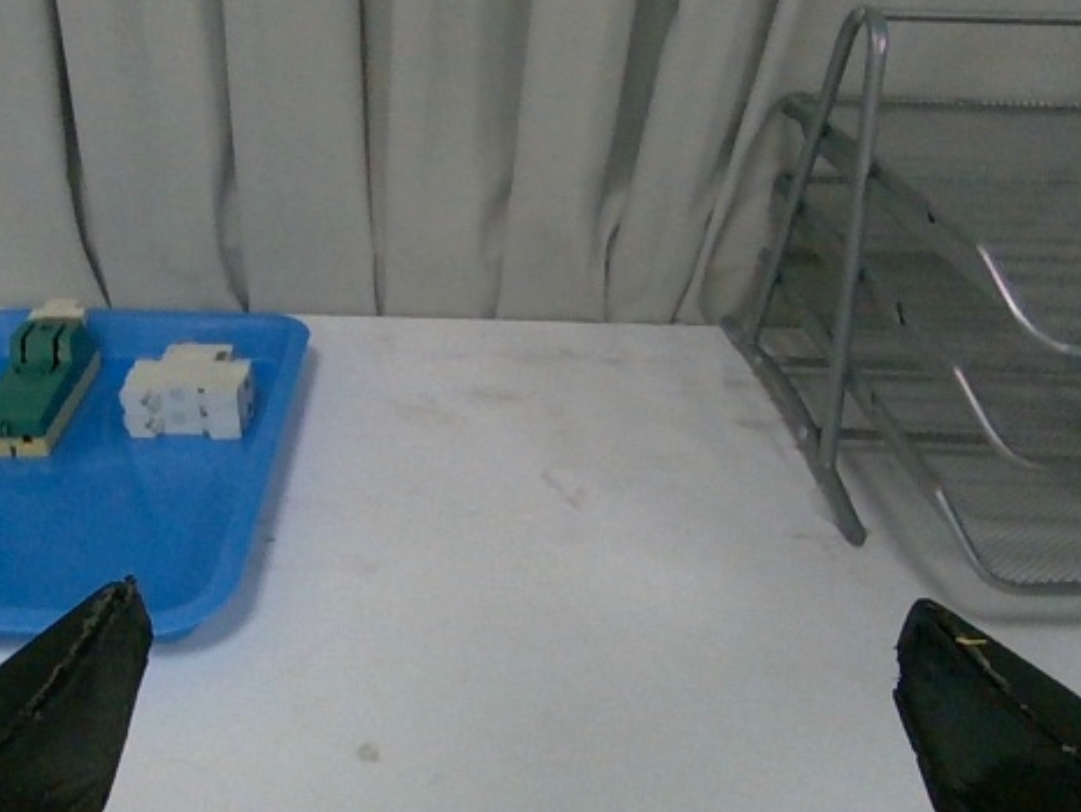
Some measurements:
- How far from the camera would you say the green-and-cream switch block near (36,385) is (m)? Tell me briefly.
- Estimated at 0.61 m.
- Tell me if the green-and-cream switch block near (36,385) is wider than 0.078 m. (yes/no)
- No
